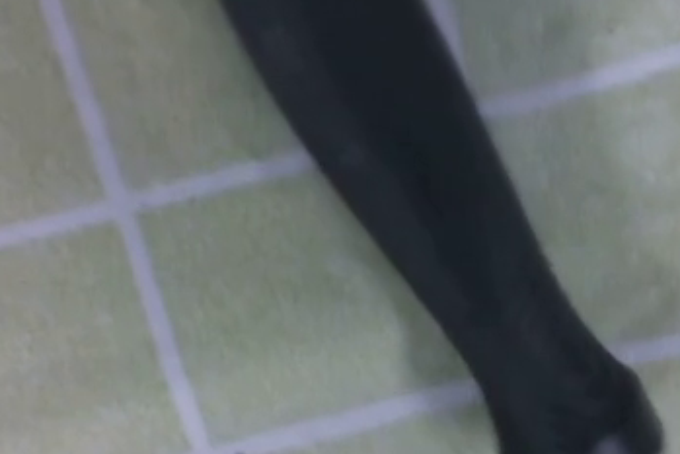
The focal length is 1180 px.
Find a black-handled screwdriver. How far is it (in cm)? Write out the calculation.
Location: (412, 193)
Edges: (346, 204), (483, 125)
Apparent size = √((483 − 346)² + (204 − 125)²) = 158 px
Physical size ≈ 2.0 cm
Depth = focal length × physical size / apparent size = 1180 × 2.0 / 158 = 14.9 cm
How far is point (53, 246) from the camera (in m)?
0.168
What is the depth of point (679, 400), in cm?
18.4
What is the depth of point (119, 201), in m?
0.167
